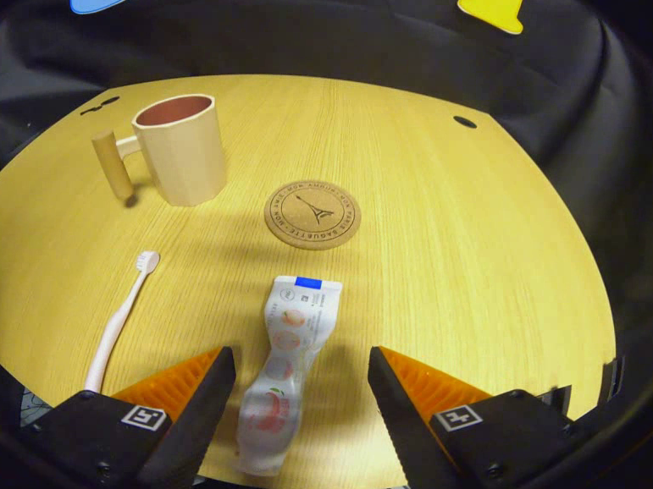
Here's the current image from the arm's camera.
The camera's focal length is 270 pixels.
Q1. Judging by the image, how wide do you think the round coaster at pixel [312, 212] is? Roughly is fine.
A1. About 9 centimetres, judging by the image.

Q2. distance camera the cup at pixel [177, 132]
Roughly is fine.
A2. Roughly 19 centimetres from the viewpoint.

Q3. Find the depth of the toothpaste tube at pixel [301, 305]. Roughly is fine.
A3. Somewhere near 17 centimetres.

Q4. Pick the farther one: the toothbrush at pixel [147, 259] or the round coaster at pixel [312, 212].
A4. The round coaster lies farther out.

